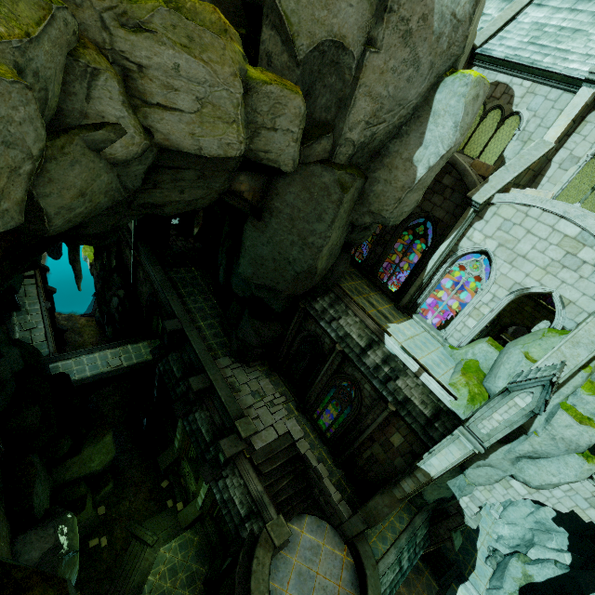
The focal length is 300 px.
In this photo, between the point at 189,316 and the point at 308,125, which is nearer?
the point at 308,125

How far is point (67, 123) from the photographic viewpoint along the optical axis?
586 cm

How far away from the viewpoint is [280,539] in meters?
13.1

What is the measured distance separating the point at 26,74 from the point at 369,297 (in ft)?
47.2

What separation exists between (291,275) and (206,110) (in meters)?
7.44

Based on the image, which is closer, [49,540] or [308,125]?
[308,125]

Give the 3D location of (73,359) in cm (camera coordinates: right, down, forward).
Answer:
(-1718, 475, 2286)

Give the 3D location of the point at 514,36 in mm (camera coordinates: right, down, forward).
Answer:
(10541, -12662, 14445)

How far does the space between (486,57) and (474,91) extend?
800 centimetres

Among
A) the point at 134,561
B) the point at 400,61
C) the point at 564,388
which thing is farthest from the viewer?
the point at 134,561

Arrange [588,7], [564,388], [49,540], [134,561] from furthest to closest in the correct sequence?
[134,561]
[588,7]
[49,540]
[564,388]

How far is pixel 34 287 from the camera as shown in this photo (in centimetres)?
2667

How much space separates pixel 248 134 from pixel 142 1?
352 cm

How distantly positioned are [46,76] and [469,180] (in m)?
14.2

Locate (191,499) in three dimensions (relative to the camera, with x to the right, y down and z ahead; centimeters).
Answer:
(-728, 1384, 2036)

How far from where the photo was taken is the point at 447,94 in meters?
9.58

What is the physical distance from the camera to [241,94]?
758cm

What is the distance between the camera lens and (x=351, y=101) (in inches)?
380

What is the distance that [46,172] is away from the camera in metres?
5.36

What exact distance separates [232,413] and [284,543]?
6372 mm

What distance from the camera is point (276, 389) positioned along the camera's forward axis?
1859 cm

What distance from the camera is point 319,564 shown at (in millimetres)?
13867
